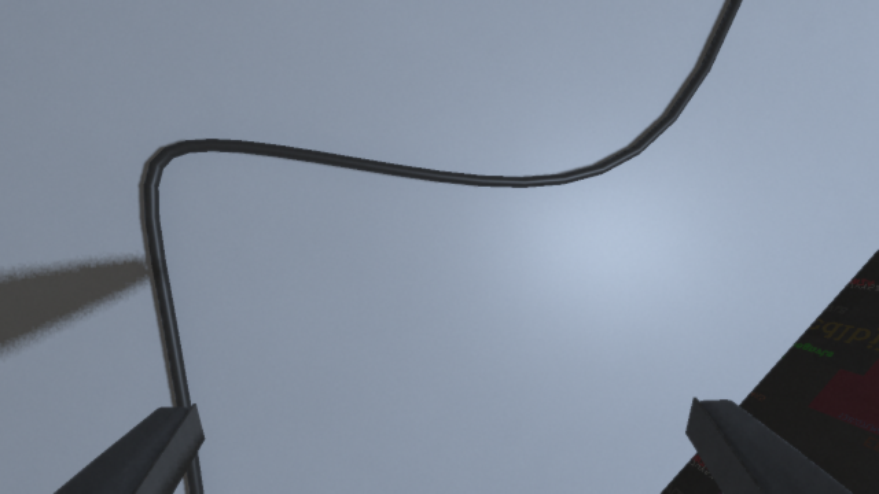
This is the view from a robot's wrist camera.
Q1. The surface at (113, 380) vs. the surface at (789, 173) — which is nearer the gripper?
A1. The surface at (113, 380).

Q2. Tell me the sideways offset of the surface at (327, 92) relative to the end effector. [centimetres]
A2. Left 5.8 centimeters.

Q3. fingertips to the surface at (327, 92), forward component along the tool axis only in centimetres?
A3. 19.3 centimeters.

